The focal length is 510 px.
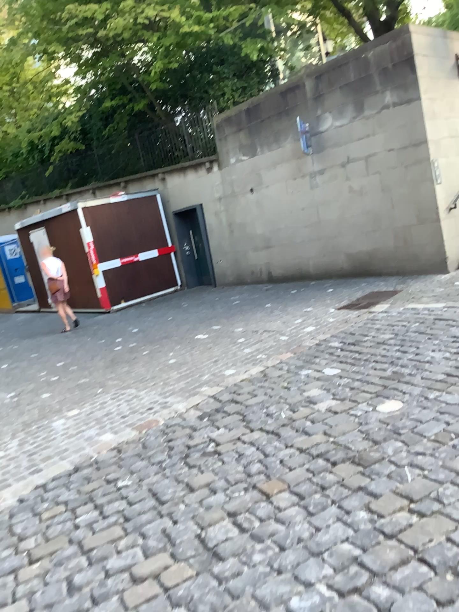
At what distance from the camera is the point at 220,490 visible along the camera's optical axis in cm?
271

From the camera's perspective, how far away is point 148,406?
14.4 feet

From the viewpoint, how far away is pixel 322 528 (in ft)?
7.15

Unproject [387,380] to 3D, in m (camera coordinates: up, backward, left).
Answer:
(-0.60, -3.77, -1.18)

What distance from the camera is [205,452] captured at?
10.7 ft

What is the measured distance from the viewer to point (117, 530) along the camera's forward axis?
8.25 ft

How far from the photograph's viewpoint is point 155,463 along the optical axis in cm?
323

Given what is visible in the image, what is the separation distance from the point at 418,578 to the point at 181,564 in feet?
3.11

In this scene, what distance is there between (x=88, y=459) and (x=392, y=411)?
6.77 ft

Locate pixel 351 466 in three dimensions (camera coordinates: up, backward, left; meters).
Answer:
(-0.86, -2.63, -0.64)

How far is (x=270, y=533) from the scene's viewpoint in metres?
2.23

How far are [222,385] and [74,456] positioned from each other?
1.46 m

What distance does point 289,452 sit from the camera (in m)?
2.97

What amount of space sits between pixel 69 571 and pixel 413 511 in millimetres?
1523

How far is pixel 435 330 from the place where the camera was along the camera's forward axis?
4.73 m

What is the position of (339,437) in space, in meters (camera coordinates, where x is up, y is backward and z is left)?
(-0.82, -3.01, -0.66)
